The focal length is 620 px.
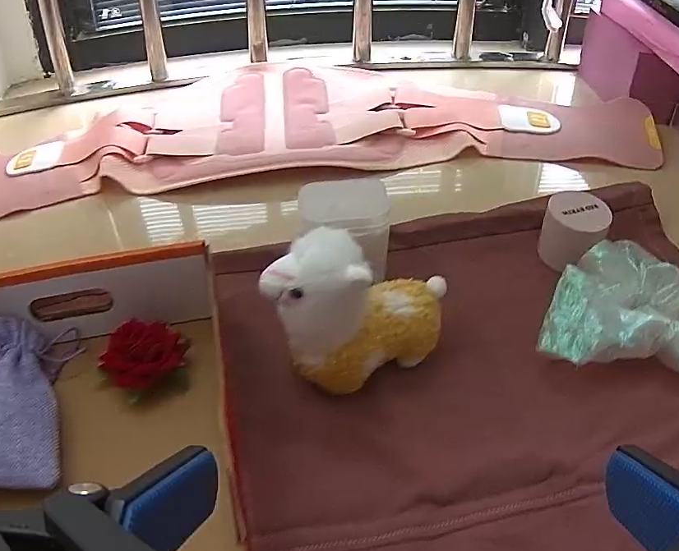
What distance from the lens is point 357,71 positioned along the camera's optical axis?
0.73 m

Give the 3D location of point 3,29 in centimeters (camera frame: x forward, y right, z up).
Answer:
(75.0, -49.8, 35.7)

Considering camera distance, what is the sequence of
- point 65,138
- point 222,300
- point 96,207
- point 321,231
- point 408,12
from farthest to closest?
1. point 408,12
2. point 65,138
3. point 96,207
4. point 222,300
5. point 321,231

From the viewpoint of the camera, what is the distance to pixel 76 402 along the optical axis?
404mm

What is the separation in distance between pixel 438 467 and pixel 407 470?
20 millimetres

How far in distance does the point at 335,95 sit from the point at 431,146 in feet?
0.48

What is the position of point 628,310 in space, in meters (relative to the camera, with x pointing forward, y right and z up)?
(0.403, 0.205, -0.024)

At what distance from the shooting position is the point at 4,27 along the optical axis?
0.75 metres

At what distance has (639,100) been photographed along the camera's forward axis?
0.65 m

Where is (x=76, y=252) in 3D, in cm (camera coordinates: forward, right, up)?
(53.4, -24.5, 2.3)

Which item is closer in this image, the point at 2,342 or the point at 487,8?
the point at 2,342

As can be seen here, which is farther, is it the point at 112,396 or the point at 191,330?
the point at 191,330

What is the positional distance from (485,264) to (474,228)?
3.7 centimetres

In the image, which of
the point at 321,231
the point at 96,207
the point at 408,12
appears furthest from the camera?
the point at 408,12

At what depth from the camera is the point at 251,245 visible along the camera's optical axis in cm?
52.8

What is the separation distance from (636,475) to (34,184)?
0.65 meters

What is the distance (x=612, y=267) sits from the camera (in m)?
0.43

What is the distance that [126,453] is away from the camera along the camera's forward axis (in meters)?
0.38

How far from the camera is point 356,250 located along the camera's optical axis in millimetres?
355

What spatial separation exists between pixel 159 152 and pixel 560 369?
0.45 metres

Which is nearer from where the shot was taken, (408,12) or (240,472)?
(240,472)

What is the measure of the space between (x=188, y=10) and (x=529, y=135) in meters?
0.50

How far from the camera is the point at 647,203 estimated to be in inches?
20.64
